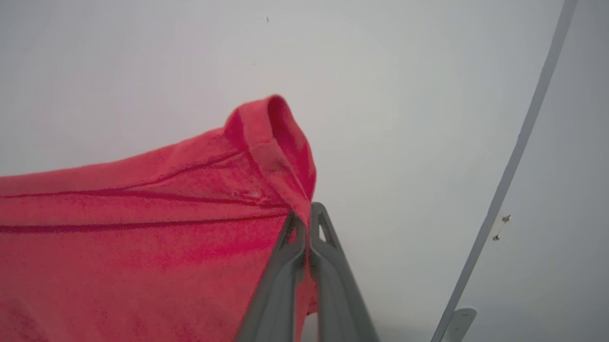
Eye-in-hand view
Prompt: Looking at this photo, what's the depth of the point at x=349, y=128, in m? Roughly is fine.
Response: Close to 0.31m.

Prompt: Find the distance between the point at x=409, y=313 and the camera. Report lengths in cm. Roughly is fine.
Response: Looks like 40cm.

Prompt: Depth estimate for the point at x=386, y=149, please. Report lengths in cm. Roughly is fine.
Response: It's roughly 32cm from the lens.

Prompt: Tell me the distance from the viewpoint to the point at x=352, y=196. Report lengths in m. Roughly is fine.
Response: That's 0.34m.

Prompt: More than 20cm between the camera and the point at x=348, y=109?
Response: yes

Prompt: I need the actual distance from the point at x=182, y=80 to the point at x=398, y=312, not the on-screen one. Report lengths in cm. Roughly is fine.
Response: They're about 48cm apart.

